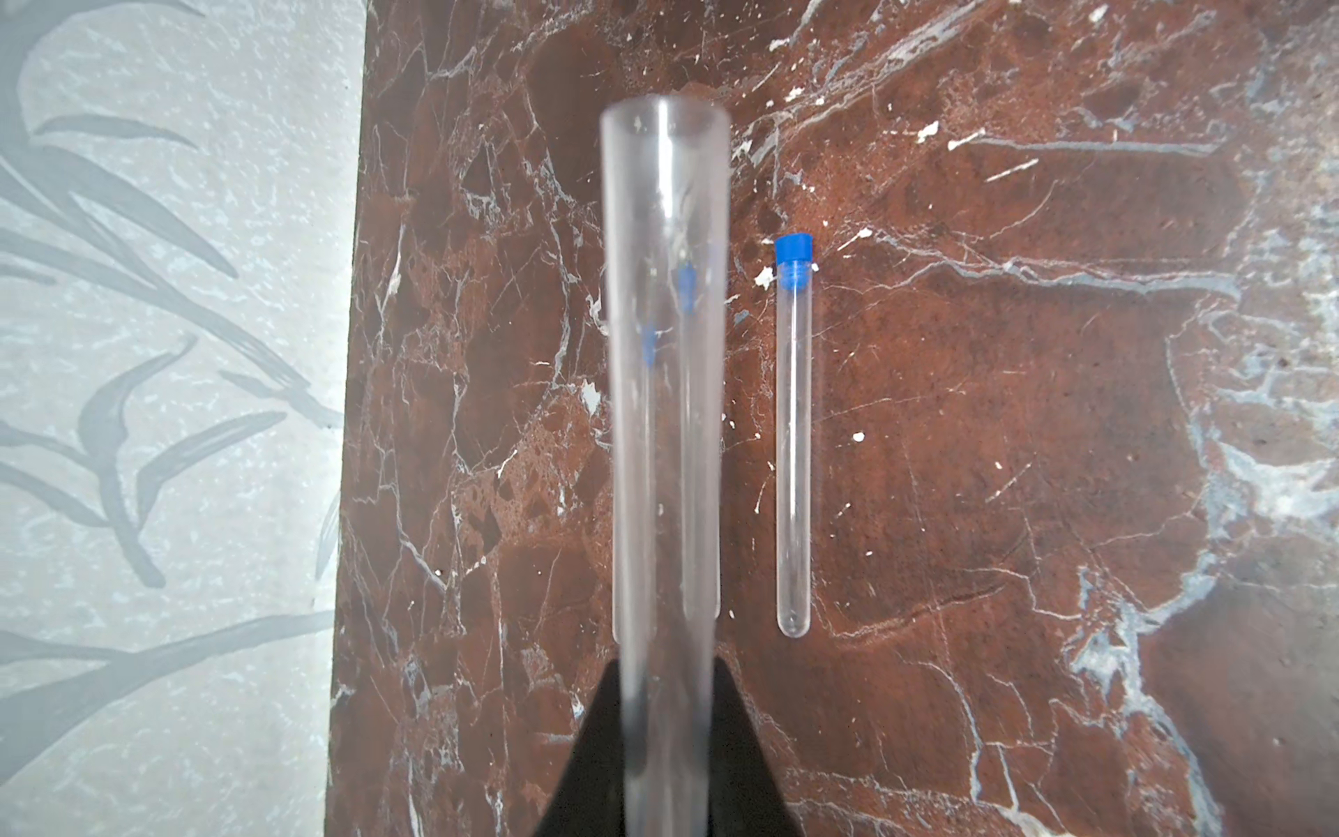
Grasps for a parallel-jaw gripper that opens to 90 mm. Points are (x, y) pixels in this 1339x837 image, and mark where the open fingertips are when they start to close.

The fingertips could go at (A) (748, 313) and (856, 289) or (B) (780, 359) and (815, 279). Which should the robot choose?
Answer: A

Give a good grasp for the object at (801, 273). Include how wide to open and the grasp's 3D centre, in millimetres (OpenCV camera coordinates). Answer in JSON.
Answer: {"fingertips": [[760, 324], [838, 315]], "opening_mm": 36, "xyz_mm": [58, -40, 212]}

